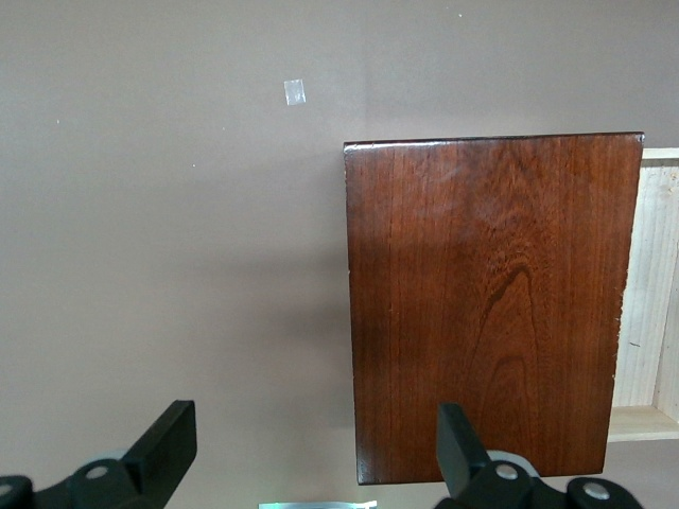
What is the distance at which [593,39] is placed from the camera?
0.526m

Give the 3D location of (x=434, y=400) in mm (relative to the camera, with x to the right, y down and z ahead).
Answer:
(90, 139, 403)

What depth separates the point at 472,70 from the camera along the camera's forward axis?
534 mm

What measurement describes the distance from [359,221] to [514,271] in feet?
0.491

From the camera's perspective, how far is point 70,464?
664mm

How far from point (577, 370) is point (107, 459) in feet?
1.357

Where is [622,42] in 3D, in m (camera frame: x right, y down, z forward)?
(0.361, -0.280, 0.527)

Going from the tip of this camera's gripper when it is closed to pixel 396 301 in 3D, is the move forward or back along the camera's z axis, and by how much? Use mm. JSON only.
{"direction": "forward", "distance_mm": 216}

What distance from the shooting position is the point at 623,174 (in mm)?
355

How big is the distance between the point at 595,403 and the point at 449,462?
0.362 meters

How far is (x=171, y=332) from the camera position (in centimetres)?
61.4

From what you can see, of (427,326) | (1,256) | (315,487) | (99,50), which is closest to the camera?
(427,326)

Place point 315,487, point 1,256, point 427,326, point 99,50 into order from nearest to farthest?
point 427,326 → point 99,50 → point 1,256 → point 315,487

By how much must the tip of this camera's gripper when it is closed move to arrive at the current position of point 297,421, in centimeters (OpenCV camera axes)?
(-6.1, 19.5, 48.4)

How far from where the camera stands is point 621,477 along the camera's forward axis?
678 mm

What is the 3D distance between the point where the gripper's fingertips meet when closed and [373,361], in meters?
0.235

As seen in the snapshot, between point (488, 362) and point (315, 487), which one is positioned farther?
point (315, 487)

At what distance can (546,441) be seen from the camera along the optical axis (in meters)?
0.417

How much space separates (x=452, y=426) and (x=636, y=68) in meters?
0.615

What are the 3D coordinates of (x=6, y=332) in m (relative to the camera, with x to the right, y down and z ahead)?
(-0.505, 0.110, 0.613)

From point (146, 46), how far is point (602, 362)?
2.104 ft

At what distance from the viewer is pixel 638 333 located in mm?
489

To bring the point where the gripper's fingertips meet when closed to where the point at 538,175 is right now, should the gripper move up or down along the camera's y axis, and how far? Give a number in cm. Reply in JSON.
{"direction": "up", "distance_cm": 13.5}

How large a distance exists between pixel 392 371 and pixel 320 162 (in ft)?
0.984

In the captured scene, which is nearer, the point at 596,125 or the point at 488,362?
the point at 488,362

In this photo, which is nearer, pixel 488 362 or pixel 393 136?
pixel 488 362

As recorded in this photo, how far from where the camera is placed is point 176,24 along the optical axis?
51.9cm
